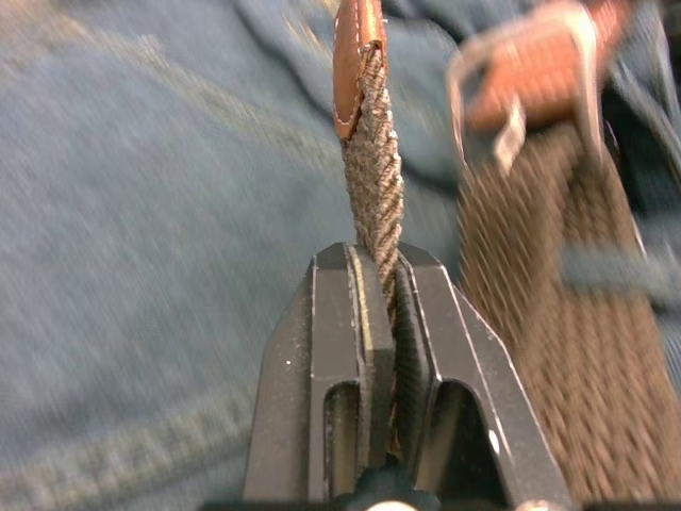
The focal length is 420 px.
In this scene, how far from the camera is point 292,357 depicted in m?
0.062

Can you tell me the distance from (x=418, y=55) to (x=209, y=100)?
0.319 ft

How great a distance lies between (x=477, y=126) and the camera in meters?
0.168

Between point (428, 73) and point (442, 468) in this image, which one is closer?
point (442, 468)

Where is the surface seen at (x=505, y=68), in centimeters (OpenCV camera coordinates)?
(6.8, -7.2, 16.7)

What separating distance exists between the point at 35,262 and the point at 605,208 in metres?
0.188

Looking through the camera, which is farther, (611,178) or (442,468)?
(611,178)

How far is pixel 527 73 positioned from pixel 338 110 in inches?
3.83

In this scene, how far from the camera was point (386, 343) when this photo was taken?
0.063 metres

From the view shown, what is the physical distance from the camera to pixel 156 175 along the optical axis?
15.7 centimetres

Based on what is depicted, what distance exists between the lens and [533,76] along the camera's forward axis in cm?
15.8

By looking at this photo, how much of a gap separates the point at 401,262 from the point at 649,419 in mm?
82

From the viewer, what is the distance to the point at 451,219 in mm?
155

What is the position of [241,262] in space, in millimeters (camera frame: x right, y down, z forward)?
(-31, 4, 142)

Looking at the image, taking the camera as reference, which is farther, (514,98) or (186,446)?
(514,98)

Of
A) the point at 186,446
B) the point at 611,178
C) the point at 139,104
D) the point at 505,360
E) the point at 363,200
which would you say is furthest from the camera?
the point at 139,104

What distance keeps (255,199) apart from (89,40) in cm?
11.5

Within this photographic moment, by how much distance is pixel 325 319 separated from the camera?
65 millimetres

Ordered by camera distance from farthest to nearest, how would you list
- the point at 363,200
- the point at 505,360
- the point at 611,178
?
the point at 611,178, the point at 363,200, the point at 505,360

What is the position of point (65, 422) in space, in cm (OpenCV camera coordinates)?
(-7.3, 4.7, 11.4)

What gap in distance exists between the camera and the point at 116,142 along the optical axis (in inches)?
6.43

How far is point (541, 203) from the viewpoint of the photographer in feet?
0.428

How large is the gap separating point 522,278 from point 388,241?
2.62 inches
